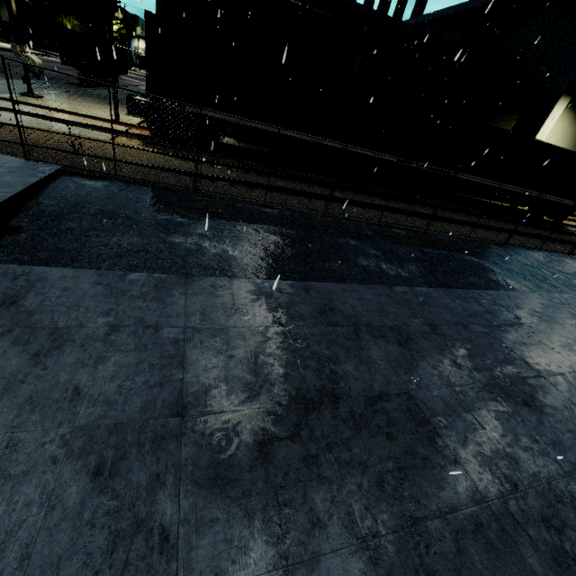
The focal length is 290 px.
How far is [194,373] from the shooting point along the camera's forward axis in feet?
10.5

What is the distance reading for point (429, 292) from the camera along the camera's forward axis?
634cm

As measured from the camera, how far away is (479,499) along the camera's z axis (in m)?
2.78

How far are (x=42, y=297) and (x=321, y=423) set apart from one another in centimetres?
371

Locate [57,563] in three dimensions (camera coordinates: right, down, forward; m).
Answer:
(-1.45, 1.74, 1.81)

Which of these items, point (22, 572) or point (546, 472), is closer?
point (22, 572)

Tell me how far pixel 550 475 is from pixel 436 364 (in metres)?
1.62

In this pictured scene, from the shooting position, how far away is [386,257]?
8133mm

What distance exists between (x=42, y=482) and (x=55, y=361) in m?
1.20

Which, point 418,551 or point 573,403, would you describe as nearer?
point 418,551

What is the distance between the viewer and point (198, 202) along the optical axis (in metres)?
8.00

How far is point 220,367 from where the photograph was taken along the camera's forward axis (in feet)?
11.0

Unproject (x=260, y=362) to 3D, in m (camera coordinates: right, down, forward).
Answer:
(-0.34, 0.92, 3.56)

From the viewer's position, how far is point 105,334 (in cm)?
336

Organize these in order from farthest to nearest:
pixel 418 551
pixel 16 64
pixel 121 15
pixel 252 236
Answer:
pixel 121 15
pixel 16 64
pixel 252 236
pixel 418 551

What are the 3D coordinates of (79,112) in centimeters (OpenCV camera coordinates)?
(-978, -822, 1352)

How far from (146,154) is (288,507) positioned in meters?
11.1

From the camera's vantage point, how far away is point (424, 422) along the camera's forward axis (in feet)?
11.1

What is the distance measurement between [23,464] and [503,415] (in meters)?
5.10

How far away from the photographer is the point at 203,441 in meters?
2.63

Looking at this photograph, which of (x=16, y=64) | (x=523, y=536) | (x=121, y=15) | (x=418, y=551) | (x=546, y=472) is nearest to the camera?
(x=418, y=551)

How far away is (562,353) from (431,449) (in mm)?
4394

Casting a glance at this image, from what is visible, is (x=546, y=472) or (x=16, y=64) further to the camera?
(x=16, y=64)
